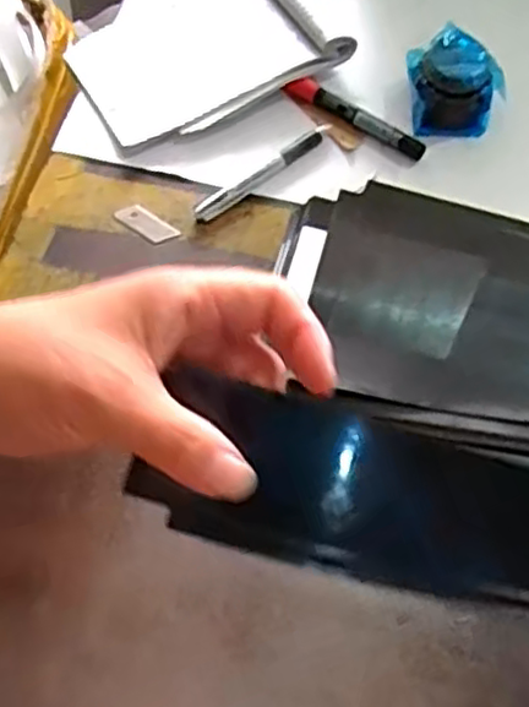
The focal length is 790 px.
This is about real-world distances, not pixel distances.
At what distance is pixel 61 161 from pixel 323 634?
392 millimetres

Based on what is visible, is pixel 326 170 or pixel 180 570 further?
pixel 326 170

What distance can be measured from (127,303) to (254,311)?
0.144 ft

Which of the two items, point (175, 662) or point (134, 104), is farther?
point (134, 104)

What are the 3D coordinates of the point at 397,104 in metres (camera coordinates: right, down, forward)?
(0.111, -0.205, 0.650)

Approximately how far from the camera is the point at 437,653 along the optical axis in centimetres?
45.7

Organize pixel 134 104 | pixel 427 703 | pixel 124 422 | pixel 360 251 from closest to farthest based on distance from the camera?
pixel 124 422 < pixel 427 703 < pixel 360 251 < pixel 134 104

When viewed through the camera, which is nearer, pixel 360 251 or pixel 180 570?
pixel 180 570

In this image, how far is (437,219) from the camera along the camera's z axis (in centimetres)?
57.8

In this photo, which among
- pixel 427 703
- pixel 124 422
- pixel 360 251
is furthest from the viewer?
pixel 360 251

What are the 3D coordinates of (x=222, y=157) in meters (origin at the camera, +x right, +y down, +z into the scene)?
(-0.031, -0.151, 0.615)

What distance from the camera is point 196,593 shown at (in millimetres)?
464

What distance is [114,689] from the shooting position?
0.445 metres

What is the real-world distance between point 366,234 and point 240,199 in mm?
99

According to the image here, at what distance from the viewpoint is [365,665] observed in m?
0.454

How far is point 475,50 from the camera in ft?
1.961

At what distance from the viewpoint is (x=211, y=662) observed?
0.449 m

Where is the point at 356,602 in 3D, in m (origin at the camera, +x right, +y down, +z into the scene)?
(0.056, 0.148, 0.469)

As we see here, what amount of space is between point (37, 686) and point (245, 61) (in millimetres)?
465

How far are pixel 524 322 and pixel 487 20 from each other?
293mm

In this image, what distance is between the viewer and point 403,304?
21.65 inches

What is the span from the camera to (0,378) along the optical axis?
26.0 centimetres

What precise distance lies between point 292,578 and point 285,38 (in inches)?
16.83
